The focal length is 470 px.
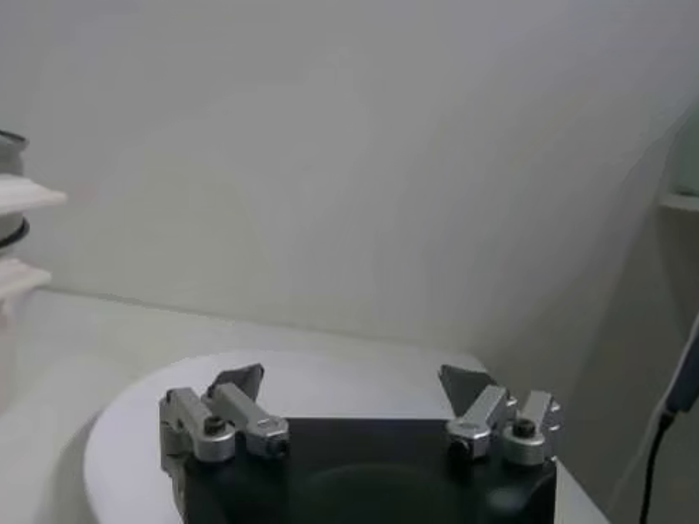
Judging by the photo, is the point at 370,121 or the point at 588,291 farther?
the point at 588,291

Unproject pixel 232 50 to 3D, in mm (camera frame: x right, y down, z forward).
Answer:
(-149, -268, 585)

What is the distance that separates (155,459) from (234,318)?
0.324m

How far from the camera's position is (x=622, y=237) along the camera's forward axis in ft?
2.288

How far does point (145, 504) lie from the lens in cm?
30.2

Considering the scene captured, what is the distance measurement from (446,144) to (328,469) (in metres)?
0.564

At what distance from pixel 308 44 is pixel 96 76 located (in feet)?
0.896

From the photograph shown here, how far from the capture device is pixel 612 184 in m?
0.676

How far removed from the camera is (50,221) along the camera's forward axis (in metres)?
0.610

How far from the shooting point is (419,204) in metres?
0.653

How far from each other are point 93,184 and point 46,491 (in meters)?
0.415

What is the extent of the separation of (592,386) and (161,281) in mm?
682

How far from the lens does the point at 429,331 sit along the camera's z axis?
2.297ft

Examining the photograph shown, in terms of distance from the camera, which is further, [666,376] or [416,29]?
[666,376]

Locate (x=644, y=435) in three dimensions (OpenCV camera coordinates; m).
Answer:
(0.483, 0.284, 0.777)

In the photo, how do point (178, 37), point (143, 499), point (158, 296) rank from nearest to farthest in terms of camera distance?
1. point (143, 499)
2. point (178, 37)
3. point (158, 296)

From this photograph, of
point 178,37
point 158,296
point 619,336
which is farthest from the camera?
point 619,336

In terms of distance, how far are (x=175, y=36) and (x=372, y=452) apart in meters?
0.594

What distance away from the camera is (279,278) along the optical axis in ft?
2.159

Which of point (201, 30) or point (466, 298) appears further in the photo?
point (466, 298)

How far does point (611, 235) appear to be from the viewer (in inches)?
27.35

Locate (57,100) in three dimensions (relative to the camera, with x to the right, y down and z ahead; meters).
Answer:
(-0.375, -0.207, 0.580)

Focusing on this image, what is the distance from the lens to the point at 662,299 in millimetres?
729
